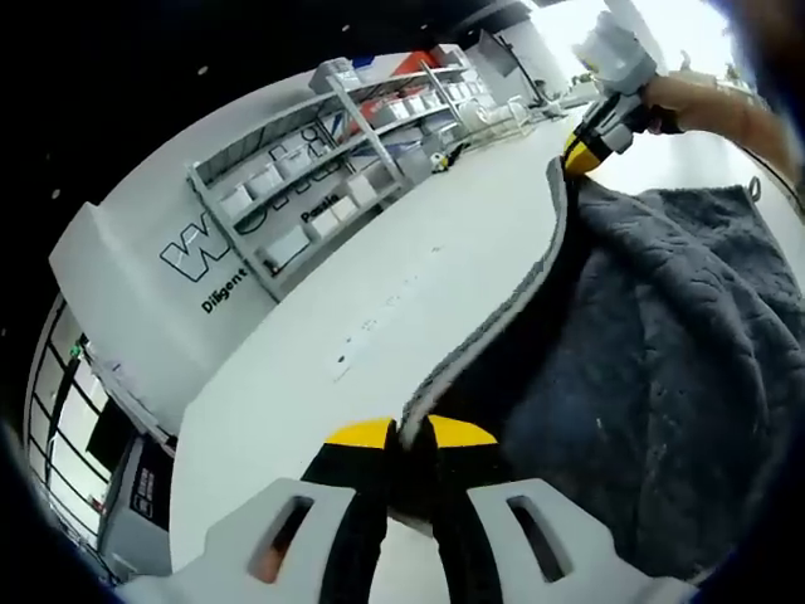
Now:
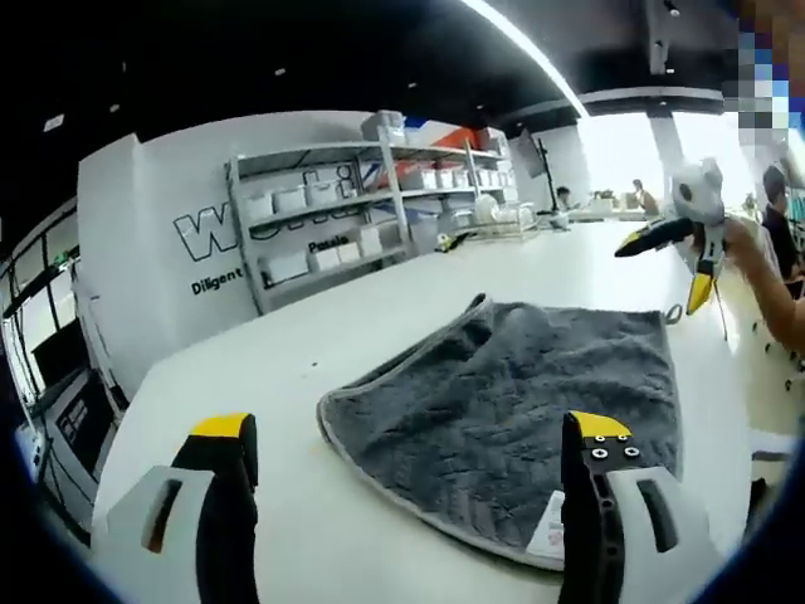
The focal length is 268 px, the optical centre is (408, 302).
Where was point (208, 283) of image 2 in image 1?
[216, 296]
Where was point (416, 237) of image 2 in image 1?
[407, 169]
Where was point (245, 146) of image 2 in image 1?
[198, 154]
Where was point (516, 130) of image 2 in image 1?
[470, 38]
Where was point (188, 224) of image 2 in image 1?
[175, 251]
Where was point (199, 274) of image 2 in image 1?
[205, 292]
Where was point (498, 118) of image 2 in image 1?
[449, 32]
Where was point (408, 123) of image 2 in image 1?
[356, 65]
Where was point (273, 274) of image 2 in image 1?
[276, 259]
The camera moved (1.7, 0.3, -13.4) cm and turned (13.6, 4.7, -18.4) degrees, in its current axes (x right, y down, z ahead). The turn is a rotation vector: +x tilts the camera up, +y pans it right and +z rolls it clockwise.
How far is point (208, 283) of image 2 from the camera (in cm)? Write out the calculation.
Match in image 1: (216, 296)
Lens distortion: too large to triangulate
Estimated depth ≈ 193.2 cm
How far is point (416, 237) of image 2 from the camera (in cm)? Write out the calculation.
Match in image 1: (407, 169)
Lens distortion: too large to triangulate
Estimated depth ≈ 276.7 cm
